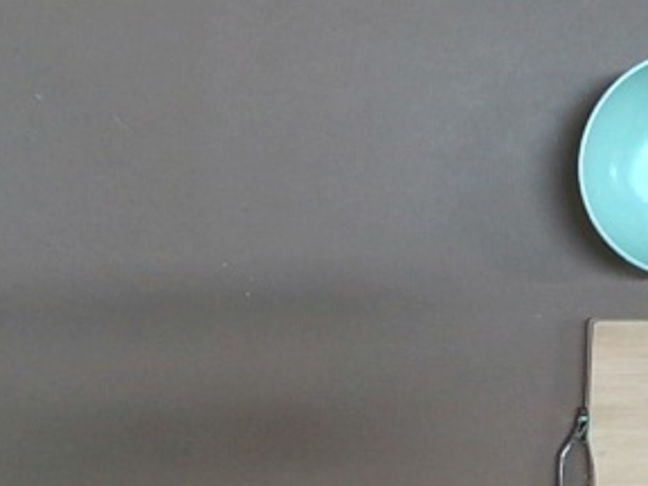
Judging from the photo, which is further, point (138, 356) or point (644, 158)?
point (138, 356)

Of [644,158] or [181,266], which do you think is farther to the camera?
[181,266]

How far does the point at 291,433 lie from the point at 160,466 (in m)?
0.094

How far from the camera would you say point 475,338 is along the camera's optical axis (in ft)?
1.873

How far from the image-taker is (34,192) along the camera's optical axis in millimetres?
598

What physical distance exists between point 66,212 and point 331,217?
178 millimetres

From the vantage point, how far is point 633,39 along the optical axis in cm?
54.9

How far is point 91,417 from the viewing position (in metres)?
0.603

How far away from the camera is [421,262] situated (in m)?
0.572

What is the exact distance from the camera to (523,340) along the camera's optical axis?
1.861 ft

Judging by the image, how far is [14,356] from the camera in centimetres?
60.6

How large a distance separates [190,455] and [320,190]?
20.2 centimetres

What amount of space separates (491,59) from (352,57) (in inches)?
3.52

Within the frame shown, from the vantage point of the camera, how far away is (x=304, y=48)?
57.2 cm

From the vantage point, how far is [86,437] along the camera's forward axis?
604 millimetres

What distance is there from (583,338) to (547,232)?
74 millimetres

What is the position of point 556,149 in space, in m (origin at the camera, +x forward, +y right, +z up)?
(0.558, 0.151, 0.060)

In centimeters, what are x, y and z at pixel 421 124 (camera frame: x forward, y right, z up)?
(56.7, 6.4, 7.6)

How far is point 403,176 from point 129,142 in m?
0.182

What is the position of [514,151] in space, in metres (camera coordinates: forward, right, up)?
(0.561, 0.124, 0.058)
